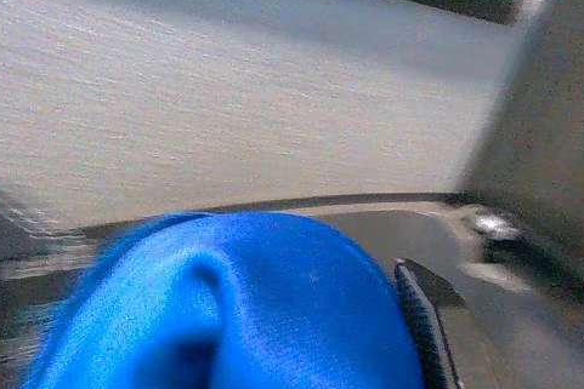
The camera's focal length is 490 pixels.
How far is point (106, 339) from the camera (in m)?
0.07
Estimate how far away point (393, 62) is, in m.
0.50
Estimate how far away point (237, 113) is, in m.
0.47
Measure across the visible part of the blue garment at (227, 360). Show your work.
Physical size ≈ 5.9 cm
Opposite edges: (33, 360), (418, 360)
Apparent size = 418 - 33 = 385 px
